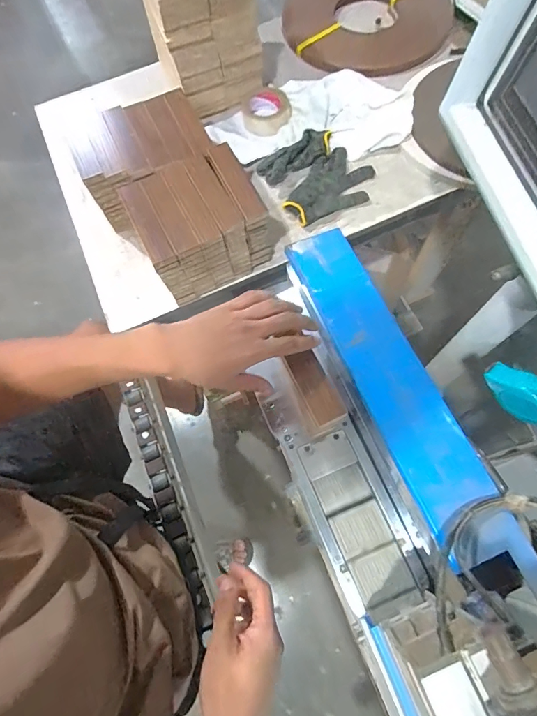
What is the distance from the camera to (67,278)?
2148 millimetres

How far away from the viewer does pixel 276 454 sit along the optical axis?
1.515 metres

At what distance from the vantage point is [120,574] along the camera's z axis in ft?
1.365

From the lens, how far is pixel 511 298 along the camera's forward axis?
0.560 m

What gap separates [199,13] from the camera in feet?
2.451

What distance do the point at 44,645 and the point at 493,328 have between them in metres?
0.664

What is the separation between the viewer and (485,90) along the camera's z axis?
0.450 meters

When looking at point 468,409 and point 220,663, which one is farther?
point 468,409

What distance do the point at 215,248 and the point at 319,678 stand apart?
1.388m

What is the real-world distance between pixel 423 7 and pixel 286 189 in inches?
24.90

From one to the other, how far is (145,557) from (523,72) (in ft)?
2.197

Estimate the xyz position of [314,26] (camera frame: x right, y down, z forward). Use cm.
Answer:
(12.2, -88.4, 105.3)

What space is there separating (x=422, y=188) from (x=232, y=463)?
116.7 centimetres

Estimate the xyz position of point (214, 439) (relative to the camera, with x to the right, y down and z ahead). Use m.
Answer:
(-0.218, 0.331, 1.597)

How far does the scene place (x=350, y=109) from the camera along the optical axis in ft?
2.913

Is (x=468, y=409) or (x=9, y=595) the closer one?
(x=9, y=595)

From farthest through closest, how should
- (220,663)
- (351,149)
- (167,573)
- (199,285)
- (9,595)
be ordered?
(351,149) > (199,285) > (167,573) > (220,663) > (9,595)

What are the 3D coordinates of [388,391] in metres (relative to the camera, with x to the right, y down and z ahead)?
(0.171, 0.048, 0.566)

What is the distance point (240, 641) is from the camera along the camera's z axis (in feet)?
1.317

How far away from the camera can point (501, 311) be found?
58.8 cm

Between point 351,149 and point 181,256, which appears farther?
point 351,149

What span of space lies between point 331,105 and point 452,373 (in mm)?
650

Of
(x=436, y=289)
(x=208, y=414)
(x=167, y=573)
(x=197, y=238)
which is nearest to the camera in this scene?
(x=167, y=573)
